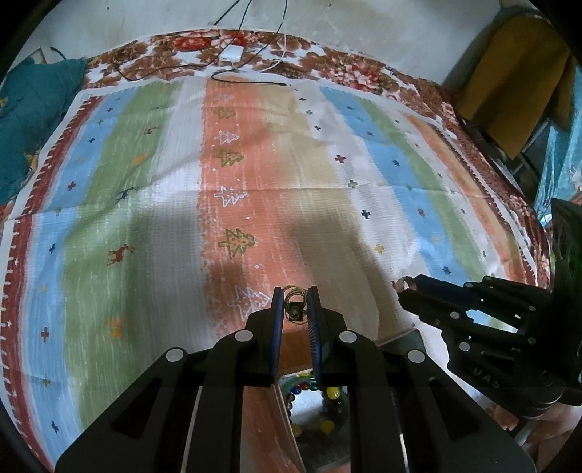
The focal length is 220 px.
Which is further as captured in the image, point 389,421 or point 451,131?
point 451,131

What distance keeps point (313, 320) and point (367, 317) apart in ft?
0.597

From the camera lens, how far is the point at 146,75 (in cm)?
39.3

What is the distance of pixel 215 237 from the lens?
0.802 ft

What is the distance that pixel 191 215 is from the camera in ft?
0.813

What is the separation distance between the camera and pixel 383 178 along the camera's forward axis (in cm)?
38.1

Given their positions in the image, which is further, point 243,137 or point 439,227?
point 439,227

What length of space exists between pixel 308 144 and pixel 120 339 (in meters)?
0.398

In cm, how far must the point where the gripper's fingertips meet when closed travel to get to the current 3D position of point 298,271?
12.1

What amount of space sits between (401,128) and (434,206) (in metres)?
0.313

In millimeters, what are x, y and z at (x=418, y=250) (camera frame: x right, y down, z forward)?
(198, 16, 320)

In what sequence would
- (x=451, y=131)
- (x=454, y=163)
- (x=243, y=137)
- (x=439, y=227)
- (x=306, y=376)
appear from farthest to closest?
(x=451, y=131)
(x=454, y=163)
(x=439, y=227)
(x=243, y=137)
(x=306, y=376)

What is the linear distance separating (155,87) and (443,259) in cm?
72.9

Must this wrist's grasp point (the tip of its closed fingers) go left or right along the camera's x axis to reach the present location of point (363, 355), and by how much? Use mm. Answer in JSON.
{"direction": "right", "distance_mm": 23}

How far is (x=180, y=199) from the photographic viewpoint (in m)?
0.252

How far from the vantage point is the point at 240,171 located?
0.988 ft

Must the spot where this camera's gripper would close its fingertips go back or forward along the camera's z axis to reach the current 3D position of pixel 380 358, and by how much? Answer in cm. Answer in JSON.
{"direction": "back", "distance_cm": 6.7}

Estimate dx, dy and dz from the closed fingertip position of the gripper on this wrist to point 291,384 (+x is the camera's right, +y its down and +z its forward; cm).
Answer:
(-0.3, 10.5, 5.3)

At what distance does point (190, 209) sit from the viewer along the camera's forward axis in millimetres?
251

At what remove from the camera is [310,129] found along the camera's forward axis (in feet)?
1.348

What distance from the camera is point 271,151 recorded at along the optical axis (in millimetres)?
338

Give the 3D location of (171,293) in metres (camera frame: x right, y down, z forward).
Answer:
(-0.125, 0.054, 0.197)

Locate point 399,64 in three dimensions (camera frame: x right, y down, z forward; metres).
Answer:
(0.535, -0.896, 0.786)

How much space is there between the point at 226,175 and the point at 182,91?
0.999 ft

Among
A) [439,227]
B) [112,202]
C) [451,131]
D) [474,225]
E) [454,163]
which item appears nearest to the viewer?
[112,202]

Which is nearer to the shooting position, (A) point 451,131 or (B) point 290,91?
(B) point 290,91

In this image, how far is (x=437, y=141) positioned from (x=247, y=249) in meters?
0.787
